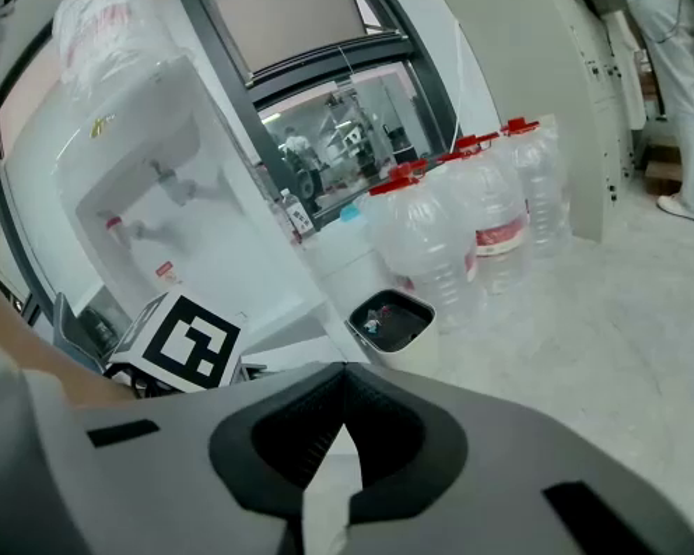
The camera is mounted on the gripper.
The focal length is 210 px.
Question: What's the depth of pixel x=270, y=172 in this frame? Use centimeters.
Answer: 80.3 centimetres

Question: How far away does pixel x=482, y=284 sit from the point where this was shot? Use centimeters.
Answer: 61.6 centimetres

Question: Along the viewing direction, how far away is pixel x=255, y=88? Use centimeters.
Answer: 63.7 centimetres

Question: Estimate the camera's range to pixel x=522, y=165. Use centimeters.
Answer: 51.1 centimetres

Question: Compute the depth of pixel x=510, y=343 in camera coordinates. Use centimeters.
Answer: 48.9 centimetres

